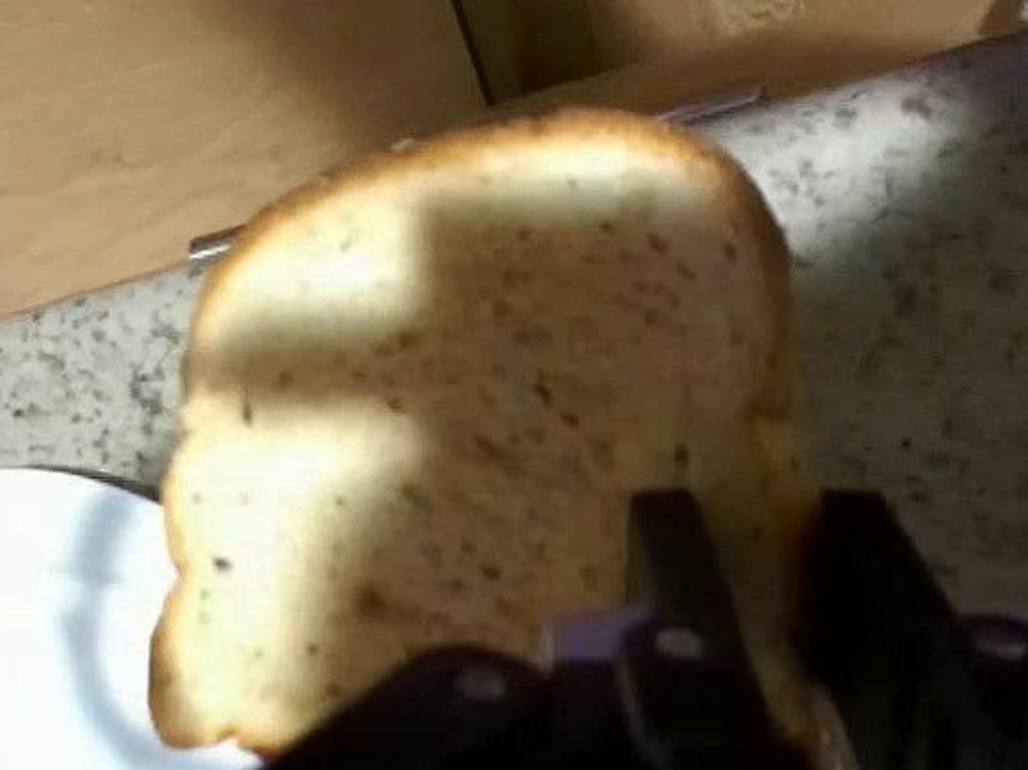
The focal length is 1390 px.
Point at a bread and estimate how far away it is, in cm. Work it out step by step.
Pixel: (487, 356)
Endpoints: (184, 436), (786, 423)
Apparent size = sqrt((786 - 184)^2 + (436 - 423)^2) = 602 px
Physical size: about 8.1 cm
Distance from the camera = focal length * physical size / apparent size = 1390 * 8.1 / 602 = 18.7 cm
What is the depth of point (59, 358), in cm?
41.0
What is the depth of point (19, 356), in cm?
41.6
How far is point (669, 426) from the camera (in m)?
0.171
